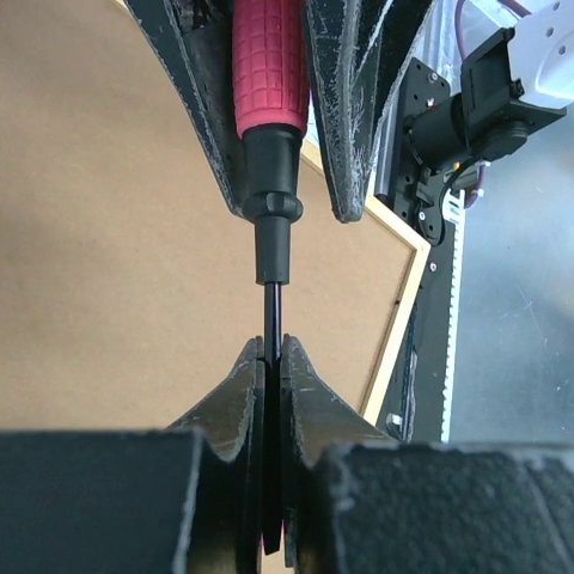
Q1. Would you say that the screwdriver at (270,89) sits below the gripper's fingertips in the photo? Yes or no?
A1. No.

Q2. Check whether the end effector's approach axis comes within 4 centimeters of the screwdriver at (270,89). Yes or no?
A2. No

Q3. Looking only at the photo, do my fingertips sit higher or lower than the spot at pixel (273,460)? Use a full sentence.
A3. The fingertips are higher in the photo.

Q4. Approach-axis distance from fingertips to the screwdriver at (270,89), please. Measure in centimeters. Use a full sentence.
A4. Ignoring sideways offset, the screwdriver at (270,89) is ahead of the fingertips along the approach axis by 3.5 centimeters.

